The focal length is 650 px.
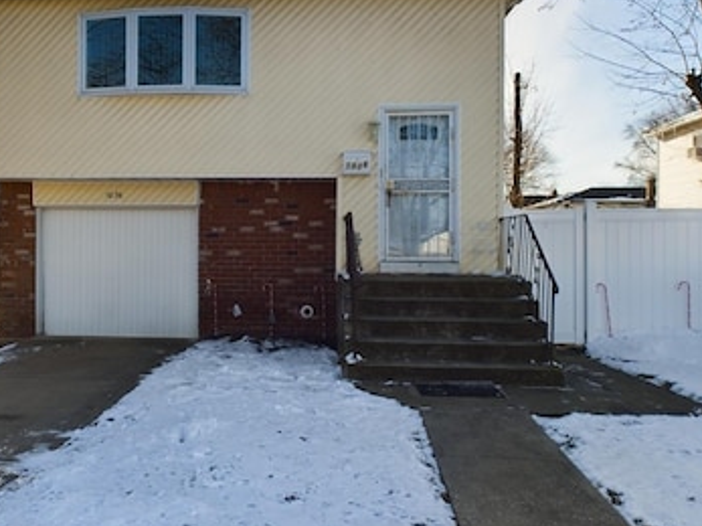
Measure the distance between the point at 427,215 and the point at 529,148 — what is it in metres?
21.1

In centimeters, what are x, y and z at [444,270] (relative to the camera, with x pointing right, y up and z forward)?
(116, -7, 871)

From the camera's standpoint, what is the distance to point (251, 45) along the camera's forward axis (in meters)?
8.51

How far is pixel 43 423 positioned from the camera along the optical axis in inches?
204

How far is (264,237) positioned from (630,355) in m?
4.80

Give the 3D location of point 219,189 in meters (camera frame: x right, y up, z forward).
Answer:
(-1.82, 1.03, 8.83)

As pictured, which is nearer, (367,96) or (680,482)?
(680,482)

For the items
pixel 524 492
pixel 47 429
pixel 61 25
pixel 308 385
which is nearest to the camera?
pixel 524 492

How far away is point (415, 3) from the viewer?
337 inches

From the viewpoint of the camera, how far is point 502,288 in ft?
26.0

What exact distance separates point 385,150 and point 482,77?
1.55 m

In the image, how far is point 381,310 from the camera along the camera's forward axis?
7.62 m

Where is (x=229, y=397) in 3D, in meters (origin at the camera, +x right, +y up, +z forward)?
(-1.11, -1.20, 5.93)

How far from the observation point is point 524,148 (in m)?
28.0

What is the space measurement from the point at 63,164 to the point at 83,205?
0.67 m

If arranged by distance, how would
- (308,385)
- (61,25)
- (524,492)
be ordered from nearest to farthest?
(524,492) → (308,385) → (61,25)

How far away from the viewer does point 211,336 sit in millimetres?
8967

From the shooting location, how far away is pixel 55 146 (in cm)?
853

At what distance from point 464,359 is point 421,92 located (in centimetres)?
357

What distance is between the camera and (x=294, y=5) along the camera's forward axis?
852 cm

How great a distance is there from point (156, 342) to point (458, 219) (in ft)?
14.3

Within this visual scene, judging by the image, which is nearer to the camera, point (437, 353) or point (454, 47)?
point (437, 353)

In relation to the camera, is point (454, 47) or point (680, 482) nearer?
point (680, 482)
